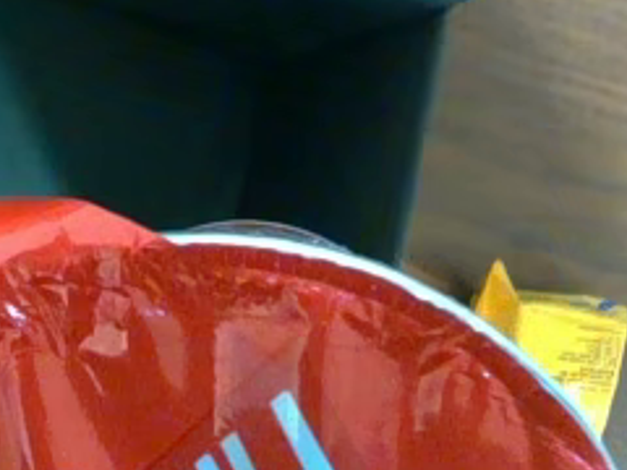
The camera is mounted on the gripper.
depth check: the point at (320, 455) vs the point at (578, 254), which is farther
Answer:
point at (578, 254)
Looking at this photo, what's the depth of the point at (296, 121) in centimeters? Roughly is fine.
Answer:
23
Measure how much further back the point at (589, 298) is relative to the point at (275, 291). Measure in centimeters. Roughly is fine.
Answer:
25
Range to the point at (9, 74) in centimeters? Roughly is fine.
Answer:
21
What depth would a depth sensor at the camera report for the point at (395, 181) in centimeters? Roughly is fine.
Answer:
19
